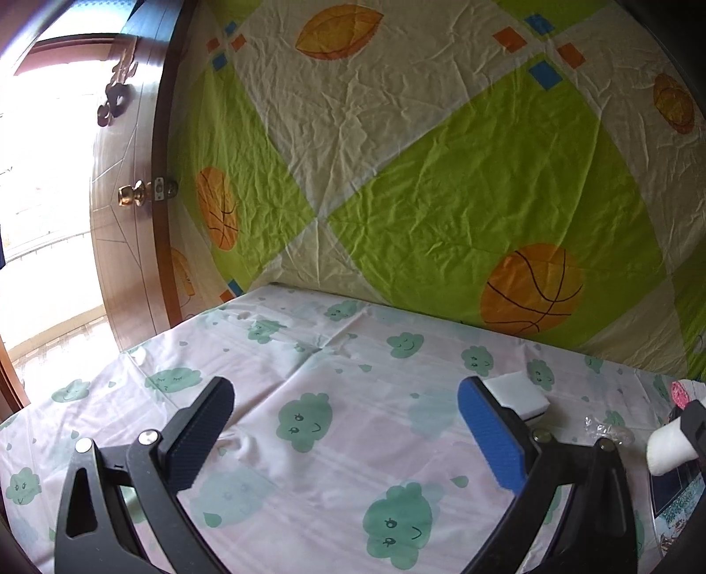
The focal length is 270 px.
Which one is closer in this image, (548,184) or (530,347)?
(548,184)

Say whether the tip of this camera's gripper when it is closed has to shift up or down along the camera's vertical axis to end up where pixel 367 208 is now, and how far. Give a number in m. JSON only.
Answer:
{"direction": "up", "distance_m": 0.161}

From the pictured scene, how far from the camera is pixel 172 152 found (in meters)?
0.470

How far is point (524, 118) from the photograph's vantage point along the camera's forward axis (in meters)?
0.212

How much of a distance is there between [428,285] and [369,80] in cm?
30.1

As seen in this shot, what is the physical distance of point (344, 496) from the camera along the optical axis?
0.489 feet

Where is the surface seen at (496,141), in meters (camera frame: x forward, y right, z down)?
(0.242, 0.179, -0.191)

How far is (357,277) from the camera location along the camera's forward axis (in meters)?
0.408

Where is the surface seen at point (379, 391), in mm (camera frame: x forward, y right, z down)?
(254, 34, 88)

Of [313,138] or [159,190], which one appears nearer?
[313,138]

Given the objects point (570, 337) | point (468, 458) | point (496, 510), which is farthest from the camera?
point (570, 337)

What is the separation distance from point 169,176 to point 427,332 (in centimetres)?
65.2

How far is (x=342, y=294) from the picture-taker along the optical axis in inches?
17.73

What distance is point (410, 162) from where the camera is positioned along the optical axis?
301mm

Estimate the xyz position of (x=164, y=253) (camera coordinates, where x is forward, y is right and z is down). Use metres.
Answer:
(0.540, -0.436, -0.117)

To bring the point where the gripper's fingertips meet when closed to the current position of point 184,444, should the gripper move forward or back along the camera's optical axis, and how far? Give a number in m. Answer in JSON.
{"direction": "back", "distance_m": 0.065}

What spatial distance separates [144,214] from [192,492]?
2.048ft

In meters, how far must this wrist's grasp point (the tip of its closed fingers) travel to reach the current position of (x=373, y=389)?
0.139

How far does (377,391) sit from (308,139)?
13.74 inches

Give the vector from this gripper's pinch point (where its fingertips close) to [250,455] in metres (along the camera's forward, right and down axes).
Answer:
(0.044, -0.072, 0.083)

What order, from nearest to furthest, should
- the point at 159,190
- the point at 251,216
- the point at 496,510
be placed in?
the point at 496,510 → the point at 251,216 → the point at 159,190

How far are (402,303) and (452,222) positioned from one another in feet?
0.476

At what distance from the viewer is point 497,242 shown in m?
0.290

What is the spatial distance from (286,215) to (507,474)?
0.426 metres

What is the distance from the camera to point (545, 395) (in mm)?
235

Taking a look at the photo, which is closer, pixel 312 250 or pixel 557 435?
pixel 557 435

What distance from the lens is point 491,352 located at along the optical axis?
1.051 feet
